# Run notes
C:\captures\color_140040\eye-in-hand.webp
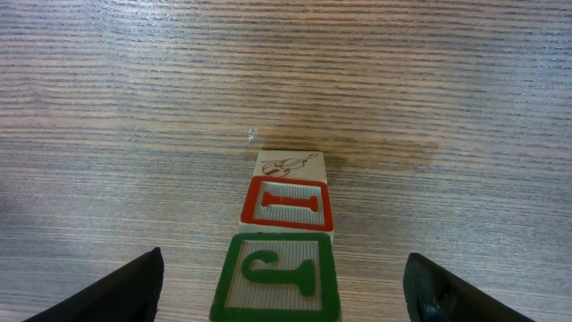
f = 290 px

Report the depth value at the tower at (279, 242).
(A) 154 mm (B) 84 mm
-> B
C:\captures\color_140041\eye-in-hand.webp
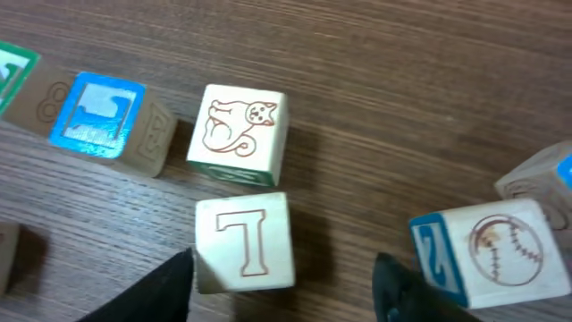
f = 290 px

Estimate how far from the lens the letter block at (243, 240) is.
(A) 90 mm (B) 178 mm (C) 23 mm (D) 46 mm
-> A
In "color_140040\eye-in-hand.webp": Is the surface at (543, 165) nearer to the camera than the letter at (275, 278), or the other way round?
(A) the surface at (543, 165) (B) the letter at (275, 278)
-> B
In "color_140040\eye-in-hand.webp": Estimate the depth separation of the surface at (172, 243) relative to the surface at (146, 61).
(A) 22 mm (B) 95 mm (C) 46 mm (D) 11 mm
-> C
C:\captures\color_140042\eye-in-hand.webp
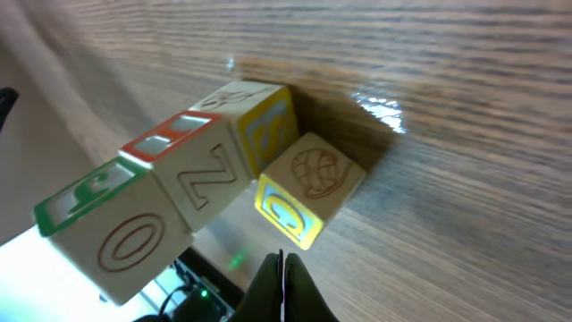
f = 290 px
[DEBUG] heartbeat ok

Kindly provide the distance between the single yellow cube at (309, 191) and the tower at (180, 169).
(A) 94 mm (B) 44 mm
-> B
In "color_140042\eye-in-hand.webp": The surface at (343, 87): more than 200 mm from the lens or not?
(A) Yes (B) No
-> B
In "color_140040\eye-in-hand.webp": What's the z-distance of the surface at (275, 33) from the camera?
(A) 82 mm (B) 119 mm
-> B
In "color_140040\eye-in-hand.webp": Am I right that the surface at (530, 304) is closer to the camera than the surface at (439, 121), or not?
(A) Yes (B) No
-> B
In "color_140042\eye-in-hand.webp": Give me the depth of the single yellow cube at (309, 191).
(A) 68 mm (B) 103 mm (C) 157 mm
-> B
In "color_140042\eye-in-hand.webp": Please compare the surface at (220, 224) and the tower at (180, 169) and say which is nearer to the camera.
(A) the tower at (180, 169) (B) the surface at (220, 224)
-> A
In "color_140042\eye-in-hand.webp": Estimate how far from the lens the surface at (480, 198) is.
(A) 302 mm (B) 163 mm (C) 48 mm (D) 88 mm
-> D
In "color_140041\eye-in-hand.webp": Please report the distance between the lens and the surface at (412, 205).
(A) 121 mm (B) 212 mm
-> A
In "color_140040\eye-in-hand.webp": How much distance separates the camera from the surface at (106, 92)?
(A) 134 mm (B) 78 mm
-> A
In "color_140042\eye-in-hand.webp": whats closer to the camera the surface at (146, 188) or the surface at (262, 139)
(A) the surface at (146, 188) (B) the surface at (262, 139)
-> A
